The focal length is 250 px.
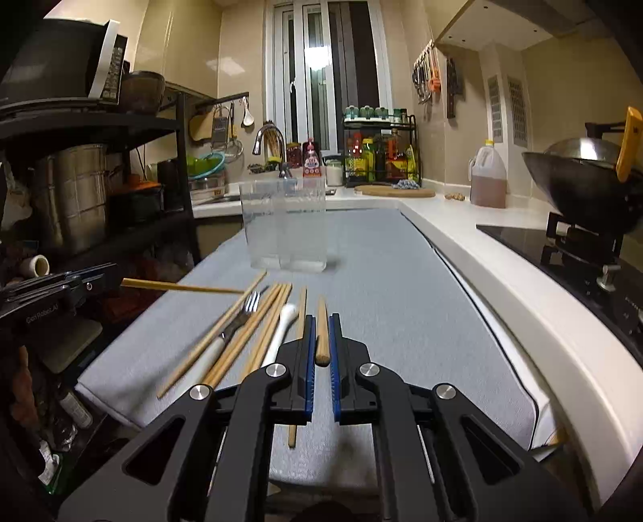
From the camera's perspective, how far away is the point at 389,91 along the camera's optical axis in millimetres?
1172

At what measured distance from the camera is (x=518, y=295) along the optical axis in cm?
19.5

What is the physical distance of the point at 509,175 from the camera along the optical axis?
0.692 m

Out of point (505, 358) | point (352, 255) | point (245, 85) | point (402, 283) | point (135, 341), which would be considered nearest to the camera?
point (505, 358)

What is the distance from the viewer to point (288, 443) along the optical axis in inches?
5.52

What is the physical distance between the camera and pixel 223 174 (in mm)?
1300

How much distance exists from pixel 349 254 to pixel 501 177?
26.70 inches

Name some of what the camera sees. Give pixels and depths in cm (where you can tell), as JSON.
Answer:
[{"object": "white spoon", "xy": [281, 325], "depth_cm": 26.7}, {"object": "white-handled fork", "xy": [225, 341], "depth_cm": 24.3}, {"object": "wok", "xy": [579, 181]}, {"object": "white counter", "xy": [502, 257], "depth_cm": 29.2}]

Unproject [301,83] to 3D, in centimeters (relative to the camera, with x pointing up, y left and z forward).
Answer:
(113.1, 12.6, 125.3)

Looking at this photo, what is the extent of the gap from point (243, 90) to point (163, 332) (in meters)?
1.505

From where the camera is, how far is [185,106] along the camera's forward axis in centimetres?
114.7

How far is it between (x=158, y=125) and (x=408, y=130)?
118.4 cm

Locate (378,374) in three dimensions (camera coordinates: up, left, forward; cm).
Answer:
(-3.8, -1.9, 7.7)

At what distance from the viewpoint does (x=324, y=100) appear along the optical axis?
128.0 centimetres

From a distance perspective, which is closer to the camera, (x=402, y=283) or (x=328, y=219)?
(x=402, y=283)

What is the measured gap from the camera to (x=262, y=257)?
43.0cm

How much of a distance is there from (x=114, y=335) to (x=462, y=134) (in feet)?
4.743

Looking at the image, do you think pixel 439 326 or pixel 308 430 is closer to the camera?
pixel 308 430
